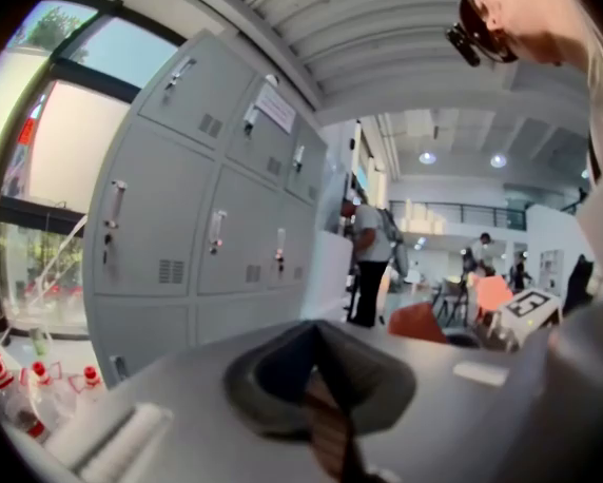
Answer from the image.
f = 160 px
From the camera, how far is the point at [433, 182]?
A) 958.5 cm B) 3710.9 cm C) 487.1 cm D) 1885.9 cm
C
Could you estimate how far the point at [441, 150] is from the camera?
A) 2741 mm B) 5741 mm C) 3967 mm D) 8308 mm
C
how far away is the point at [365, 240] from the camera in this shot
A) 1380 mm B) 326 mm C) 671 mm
A
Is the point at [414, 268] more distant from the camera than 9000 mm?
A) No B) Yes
A
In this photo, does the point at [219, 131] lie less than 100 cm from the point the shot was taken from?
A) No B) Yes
B
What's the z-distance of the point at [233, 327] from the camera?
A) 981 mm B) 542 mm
B
